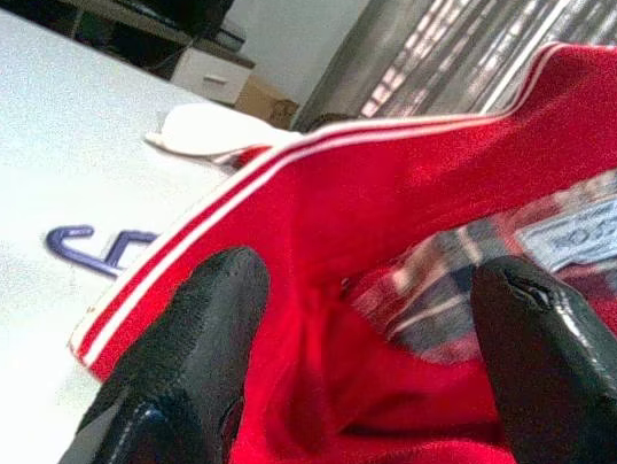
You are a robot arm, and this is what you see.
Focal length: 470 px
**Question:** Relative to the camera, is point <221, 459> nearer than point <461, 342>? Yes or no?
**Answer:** Yes.

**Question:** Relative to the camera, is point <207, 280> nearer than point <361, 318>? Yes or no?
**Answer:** Yes.

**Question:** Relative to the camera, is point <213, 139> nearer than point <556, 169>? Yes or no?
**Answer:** No.

